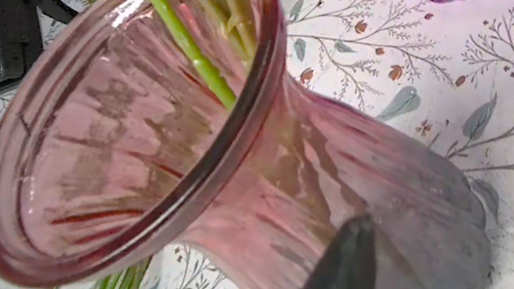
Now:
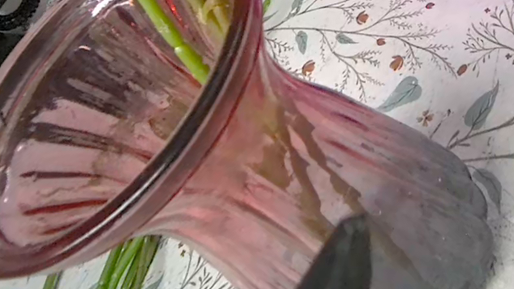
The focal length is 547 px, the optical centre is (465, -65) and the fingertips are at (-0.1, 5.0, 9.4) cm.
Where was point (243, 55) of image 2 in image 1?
[271, 73]
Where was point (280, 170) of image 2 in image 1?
[292, 179]
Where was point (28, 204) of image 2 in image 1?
[57, 213]
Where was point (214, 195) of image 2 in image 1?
[236, 206]
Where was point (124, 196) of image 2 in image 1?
[160, 209]
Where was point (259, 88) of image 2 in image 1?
[281, 104]
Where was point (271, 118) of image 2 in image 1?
[288, 131]
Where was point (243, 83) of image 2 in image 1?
[270, 100]
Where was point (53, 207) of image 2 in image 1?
[80, 217]
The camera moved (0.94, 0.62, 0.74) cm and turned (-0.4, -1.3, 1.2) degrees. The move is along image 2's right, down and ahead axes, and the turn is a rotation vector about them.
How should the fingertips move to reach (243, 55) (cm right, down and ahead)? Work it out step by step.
In image 1: (271, 73)
Lens distortion: small
Corrected for the turn = (271, 73) rotated by (0.4, 1.3, -1.2) degrees = (288, 72)
Shift in x = 288 - 243 = 45 px
Pixels from centre = 288 - 465 = -177 px
Depth = (focal length * move right - pixels from centre * move ahead) / shift = (547 * 0.94 - (-177) * 0.74) / 45 = (514.18 - (-130.98)) / 45 = 645.16 / 45 = 14.3 cm
Right of the camera ~ -5.8 cm
Down from the camera ~ 2.9 cm
Offset = (right, down, depth) - fingertips = (-5.8, 2.9, 14.3) - (-0.1, 5.0, 9.4) = (-5.7, -2.1, 4.9) cm
Between the fingers? no
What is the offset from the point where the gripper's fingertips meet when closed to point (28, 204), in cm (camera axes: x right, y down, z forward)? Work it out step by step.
In image 1: (57, 213)
Lens distortion: small
Corrected for the turn = (57, 213) rotated by (0.4, 1.3, -1.2) degrees = (83, 212)
Shift in x = 83 - 28 = 55 px
Pixels from centre = 83 - 465 = -382 px
Depth = (focal length * move right - pixels from centre * move ahead) / shift = (547 * 0.94 - (-382) * 0.74) / 55 = (514.18 - (-282.68)) / 55 = 796.86 / 55 = 14.5 cm
Right of the camera ~ -11.6 cm
Down from the camera ~ 6.7 cm
Offset = (right, down, depth) - fingertips = (-11.6, 6.7, 14.5) - (-0.1, 5.0, 9.4) = (-11.5, 1.7, 5.1) cm
Between the fingers? no
